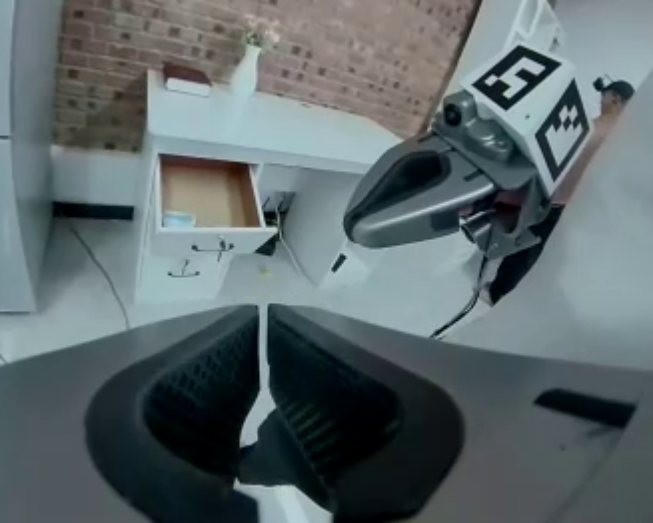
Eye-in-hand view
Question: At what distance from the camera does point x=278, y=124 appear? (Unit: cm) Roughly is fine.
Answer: It's about 111 cm away.

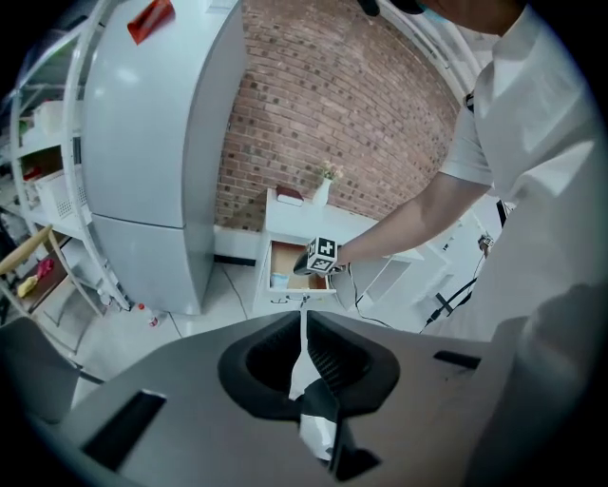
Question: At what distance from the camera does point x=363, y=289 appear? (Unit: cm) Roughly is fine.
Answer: It's about 129 cm away.

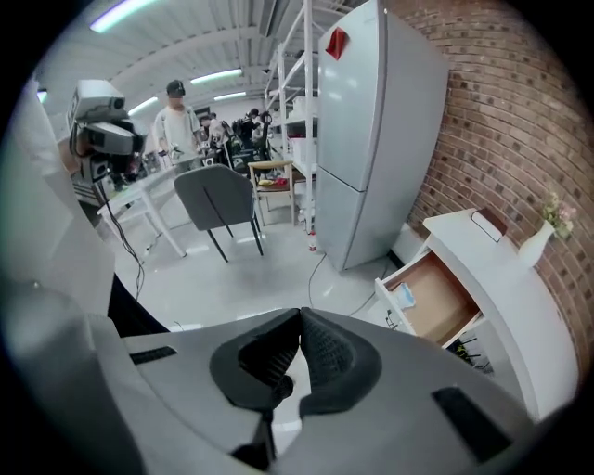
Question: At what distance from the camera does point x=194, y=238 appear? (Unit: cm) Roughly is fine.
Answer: It's about 156 cm away.

